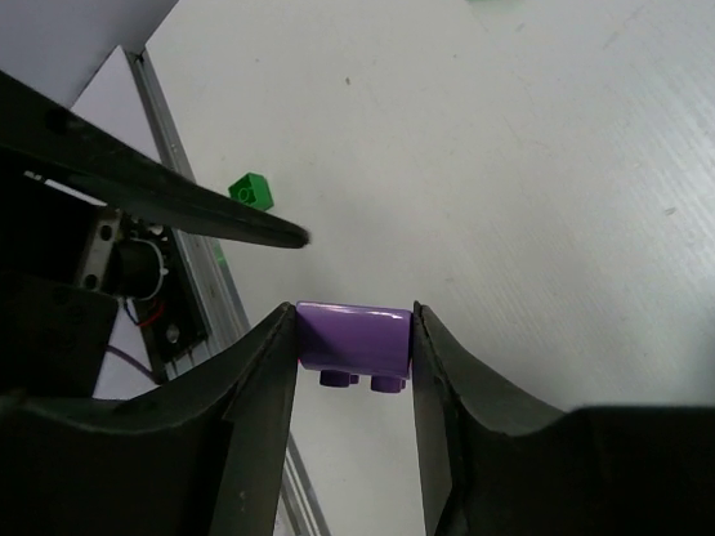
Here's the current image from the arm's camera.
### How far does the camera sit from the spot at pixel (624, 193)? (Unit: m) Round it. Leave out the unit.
0.31

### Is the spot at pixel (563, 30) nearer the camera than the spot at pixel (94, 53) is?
Yes

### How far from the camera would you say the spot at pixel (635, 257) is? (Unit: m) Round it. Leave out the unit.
0.31

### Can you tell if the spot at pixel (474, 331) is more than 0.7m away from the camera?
No

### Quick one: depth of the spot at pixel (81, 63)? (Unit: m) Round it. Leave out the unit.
0.65

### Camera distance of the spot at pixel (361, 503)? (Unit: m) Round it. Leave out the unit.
0.42

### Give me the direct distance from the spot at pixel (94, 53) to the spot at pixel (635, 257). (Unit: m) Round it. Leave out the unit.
0.67

